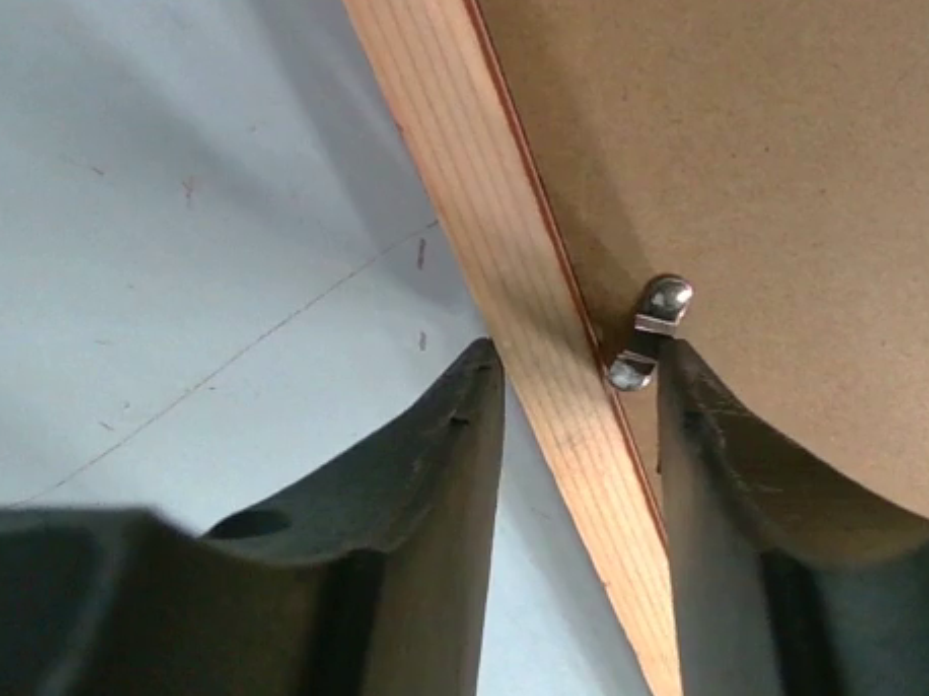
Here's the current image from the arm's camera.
Relative to the jaws, the side-to-side position of the small metal clip is 1.4 cm to the right.
The small metal clip sits 14.5 cm from the camera.
